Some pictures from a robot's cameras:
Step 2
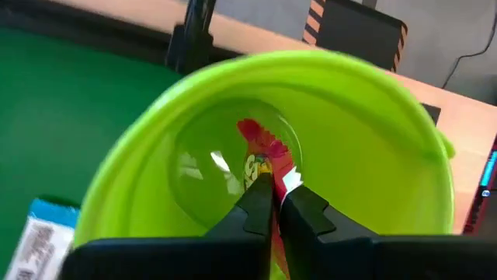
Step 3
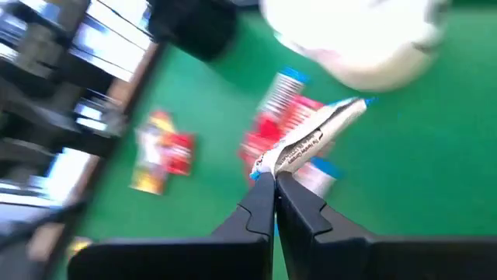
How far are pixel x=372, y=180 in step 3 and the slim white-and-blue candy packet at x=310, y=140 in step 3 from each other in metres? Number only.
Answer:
0.155
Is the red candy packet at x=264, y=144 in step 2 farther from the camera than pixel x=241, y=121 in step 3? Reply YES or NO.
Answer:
NO
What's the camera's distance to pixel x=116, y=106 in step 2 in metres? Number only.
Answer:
0.174
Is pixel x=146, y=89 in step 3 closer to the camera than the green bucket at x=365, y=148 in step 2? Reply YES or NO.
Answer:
NO
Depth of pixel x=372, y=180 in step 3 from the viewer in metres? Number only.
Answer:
0.243
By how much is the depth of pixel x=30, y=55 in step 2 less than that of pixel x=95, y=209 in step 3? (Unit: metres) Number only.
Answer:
0.404
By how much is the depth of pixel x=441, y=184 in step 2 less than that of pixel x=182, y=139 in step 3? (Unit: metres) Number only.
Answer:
0.315
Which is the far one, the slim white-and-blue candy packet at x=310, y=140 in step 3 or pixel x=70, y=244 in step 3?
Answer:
pixel x=70, y=244 in step 3
